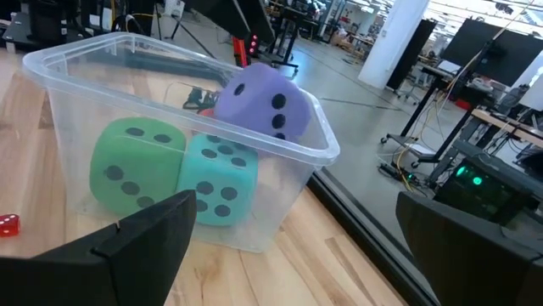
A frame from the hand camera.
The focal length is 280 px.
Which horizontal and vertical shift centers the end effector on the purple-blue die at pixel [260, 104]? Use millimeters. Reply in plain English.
In the wrist camera view, aligning the jaws with the purple-blue die at pixel [260, 104] takes a move of 22 millimeters left and 5 millimeters up.
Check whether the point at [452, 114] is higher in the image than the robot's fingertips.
Yes.
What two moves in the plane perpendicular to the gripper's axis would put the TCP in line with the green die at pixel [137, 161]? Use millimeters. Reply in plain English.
To center the green die at pixel [137, 161] on the tool axis, the gripper moves 127 millimeters left and 33 millimeters down.
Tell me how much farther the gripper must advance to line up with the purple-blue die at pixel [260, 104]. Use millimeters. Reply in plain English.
The approach-axis offset between the TCP and the purple-blue die at pixel [260, 104] is 179 millimeters.
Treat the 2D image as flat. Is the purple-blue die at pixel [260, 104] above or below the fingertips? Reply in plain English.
In the 2D image, the purple-blue die at pixel [260, 104] is above the fingertips.
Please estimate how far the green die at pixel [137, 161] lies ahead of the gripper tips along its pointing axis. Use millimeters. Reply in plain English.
To be level with the green die at pixel [137, 161], the gripper must still advance 124 millimeters.
